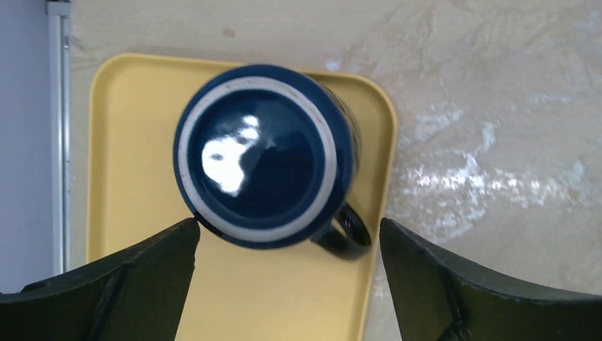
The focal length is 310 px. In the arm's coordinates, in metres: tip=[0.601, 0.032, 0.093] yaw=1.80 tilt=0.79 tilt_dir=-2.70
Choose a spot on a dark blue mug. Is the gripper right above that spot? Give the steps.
Dark blue mug: pixel (268, 142)
Spot straight below the gripper: (289, 223)
Gap right in the picture ≈ -0.005 m
Gap up in the picture ≈ 0.038 m
Picture right, in the arm's axes = (cos(yaw), sin(yaw)) = (cos(1.80), sin(1.80)) = (-0.227, 0.974)
Picture up, in the arm's axes = (-sin(yaw), cos(yaw)) = (-0.974, -0.227)
Move = gap right · picture right + gap up · picture up = -0.005 · (-0.227, 0.974) + 0.038 · (-0.974, -0.227) = (-0.036, -0.013) m
Target = tip + move = (0.601, 0.032) + (-0.036, -0.013) = (0.565, 0.019) m
Distance to move = √((-0.036)² + (-0.013)²) = 0.038 m
Lined up (within 0.02 m)? 0.038 ≥ 0.02, so no
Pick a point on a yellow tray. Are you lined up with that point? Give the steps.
Yellow tray: pixel (287, 294)
Spot straight below the gripper: (289, 223)
Gap right in the picture ≈ -0.020 m
Gap up in the picture ≈ -0.070 m
Picture right, in the arm's axes = (cos(yaw), sin(yaw)) = (cos(1.80), sin(1.80)) = (-0.227, 0.974)
Picture up, in the arm's axes = (-sin(yaw), cos(yaw)) = (-0.974, -0.227)
Move = gap right · picture right + gap up · picture up = -0.020 · (-0.227, 0.974) + (-0.070) · (-0.974, -0.227) = (0.073, -0.004) m
Target = tip + move = (0.601, 0.032) + (0.073, -0.004) = (0.674, 0.028) m
Distance to move = √(0.073² + (-0.004)²) = 0.073 m
Lined up (within 0.02 m)? 0.073 ≥ 0.02, so no
